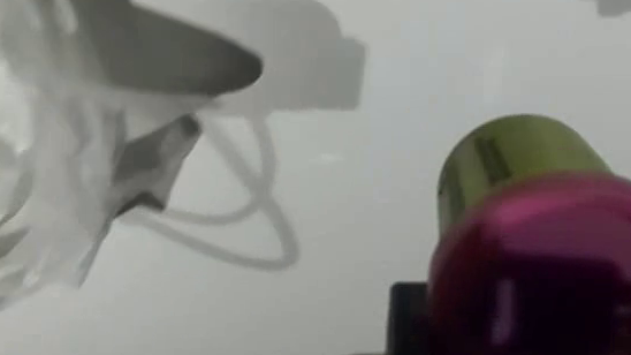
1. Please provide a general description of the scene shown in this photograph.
The photograph is a somewhat blurry close view of a plain, pale surface. Crinkled, translucent material with grey pointed shapes appears on the left, while a yellow-green object and a glossy, rounded pink object appear on the right.
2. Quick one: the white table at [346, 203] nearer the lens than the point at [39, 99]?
No.
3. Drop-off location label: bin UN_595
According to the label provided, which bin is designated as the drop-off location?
Bin UN_595
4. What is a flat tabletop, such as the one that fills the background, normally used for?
It is normally used to support objects.
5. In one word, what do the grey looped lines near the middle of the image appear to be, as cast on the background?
Shadow
